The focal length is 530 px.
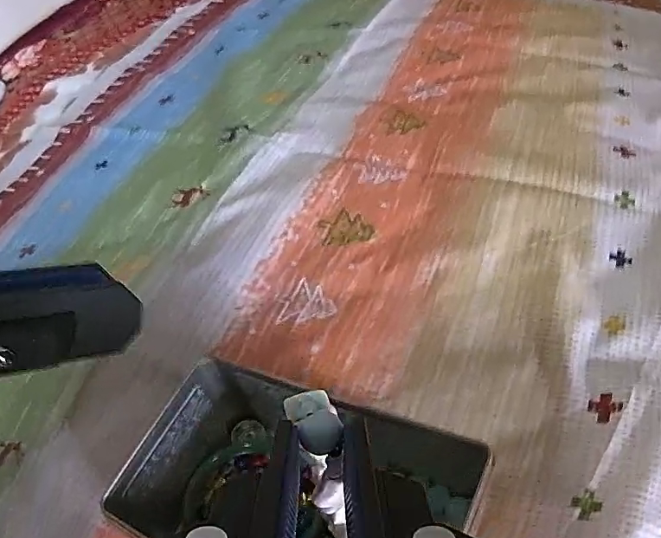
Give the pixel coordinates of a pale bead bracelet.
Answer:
(316, 424)

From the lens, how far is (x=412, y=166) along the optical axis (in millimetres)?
412

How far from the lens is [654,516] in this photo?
19.9 cm

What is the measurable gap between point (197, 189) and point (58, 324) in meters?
0.336

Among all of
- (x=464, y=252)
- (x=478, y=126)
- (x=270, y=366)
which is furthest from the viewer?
(x=478, y=126)

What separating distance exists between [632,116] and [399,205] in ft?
0.803

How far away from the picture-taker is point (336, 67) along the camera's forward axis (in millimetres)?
539

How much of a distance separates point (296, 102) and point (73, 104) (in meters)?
0.320

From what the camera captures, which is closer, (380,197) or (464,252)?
(464,252)

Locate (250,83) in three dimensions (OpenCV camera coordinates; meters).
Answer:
(-0.085, -0.199, 0.542)

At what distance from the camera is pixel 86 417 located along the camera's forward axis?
29.4 cm

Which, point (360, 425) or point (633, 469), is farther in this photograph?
point (633, 469)

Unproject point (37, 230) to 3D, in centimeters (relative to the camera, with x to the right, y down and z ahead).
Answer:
(-27.1, -4.1, 44.1)

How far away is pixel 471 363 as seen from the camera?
0.290 m

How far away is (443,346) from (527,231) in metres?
0.109

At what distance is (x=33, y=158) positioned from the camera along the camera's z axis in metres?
0.540

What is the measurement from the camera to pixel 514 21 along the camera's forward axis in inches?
22.23

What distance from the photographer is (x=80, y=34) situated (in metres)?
0.774
